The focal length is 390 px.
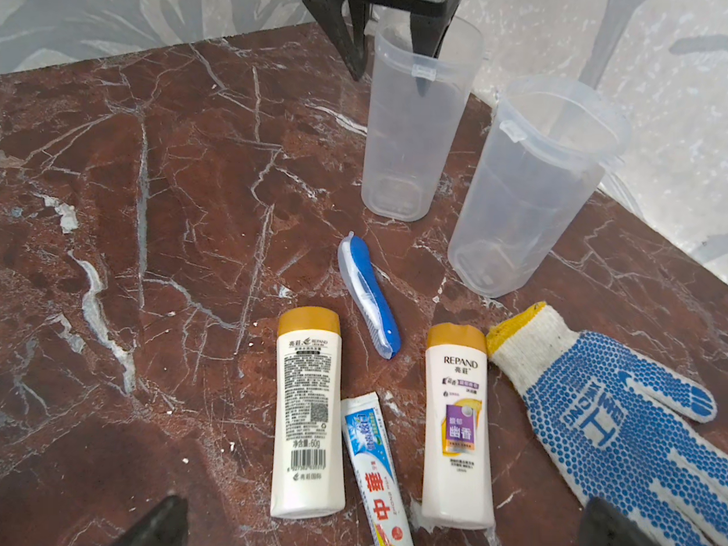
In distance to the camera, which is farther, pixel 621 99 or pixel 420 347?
pixel 621 99

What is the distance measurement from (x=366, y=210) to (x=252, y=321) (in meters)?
0.15

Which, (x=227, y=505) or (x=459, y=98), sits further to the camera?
(x=459, y=98)

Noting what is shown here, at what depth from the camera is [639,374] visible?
291 mm

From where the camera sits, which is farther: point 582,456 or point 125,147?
point 125,147

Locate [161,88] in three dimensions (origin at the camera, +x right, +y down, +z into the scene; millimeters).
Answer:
(-220, -186, 445)

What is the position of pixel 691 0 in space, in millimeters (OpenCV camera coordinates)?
(296, -229, 350)

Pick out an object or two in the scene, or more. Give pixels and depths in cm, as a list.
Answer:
- blue-dotted glove [632,434]: 26.2 cm
- toothpaste tube [377,468]: 22.4 cm
- blue-white toothbrush [371,294]: 29.6 cm

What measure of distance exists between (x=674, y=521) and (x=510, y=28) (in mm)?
504

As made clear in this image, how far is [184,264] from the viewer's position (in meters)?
0.31

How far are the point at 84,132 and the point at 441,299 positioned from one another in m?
0.36

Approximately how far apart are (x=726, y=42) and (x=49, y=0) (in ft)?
2.26

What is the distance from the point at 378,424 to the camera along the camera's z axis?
0.24 meters

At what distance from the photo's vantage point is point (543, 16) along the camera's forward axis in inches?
18.02

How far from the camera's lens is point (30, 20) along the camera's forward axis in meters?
0.47

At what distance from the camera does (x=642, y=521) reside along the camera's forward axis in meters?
0.23

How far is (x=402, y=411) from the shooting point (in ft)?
0.85

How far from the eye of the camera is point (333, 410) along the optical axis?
9.14 inches
